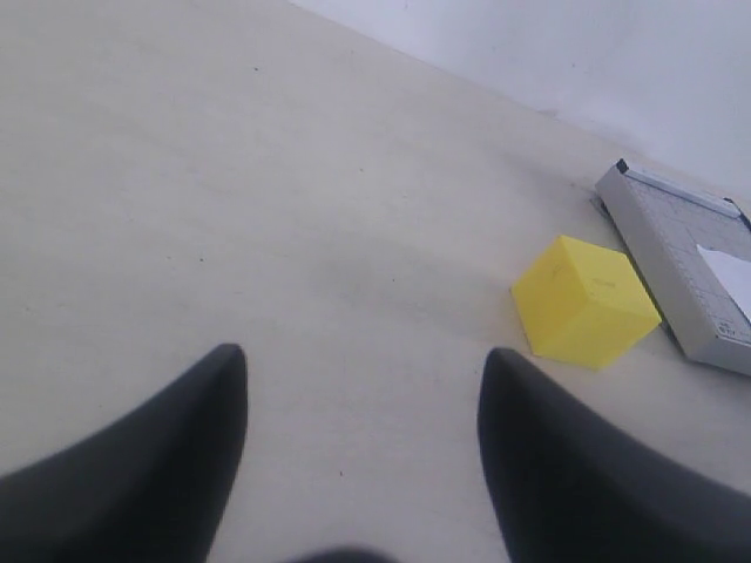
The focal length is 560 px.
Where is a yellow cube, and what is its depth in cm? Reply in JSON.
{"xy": [582, 303], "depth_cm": 35.4}
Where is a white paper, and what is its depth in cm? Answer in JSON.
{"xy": [729, 265], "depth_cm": 53.3}
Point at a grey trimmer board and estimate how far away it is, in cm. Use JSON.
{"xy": [675, 223], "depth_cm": 54.6}
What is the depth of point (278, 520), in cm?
24.6
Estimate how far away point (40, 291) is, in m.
0.271
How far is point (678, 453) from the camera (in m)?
0.382
